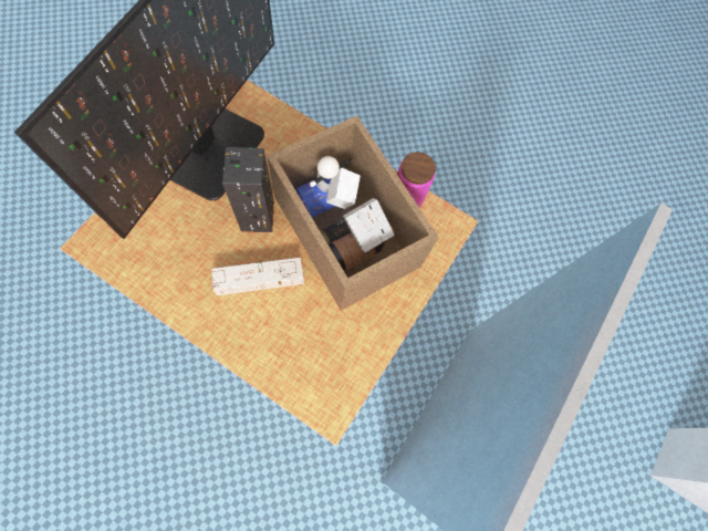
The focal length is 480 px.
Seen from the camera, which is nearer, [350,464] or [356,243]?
[356,243]

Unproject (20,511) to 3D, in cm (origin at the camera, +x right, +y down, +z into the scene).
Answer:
(-101.1, 74.6, 144.6)

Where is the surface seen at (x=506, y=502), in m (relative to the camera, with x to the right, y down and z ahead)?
(0.200, 0.312, 0.628)

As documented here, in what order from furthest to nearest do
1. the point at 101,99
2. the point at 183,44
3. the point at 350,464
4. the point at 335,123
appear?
the point at 335,123, the point at 350,464, the point at 183,44, the point at 101,99

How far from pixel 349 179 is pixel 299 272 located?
0.697 feet

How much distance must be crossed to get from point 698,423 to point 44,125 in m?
2.07

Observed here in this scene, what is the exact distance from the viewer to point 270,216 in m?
0.99

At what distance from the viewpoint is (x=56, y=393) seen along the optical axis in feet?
5.13

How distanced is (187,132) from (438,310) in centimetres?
110.6

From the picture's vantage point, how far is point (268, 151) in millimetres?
1107

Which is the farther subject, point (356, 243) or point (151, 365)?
point (151, 365)

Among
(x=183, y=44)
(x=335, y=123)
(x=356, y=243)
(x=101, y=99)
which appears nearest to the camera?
(x=101, y=99)

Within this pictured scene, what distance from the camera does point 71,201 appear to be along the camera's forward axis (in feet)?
5.86

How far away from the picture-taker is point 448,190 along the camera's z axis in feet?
6.28

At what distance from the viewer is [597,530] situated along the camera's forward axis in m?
1.54

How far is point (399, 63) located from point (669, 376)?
164.3 centimetres

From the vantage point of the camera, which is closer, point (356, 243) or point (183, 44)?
point (183, 44)

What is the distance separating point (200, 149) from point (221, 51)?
221mm

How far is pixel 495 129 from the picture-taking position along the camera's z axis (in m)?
2.03

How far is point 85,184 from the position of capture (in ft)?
2.50

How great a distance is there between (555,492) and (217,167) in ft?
4.78

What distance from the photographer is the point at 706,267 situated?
1881mm

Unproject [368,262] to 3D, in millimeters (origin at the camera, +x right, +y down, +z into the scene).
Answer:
(32, -6, 1030)
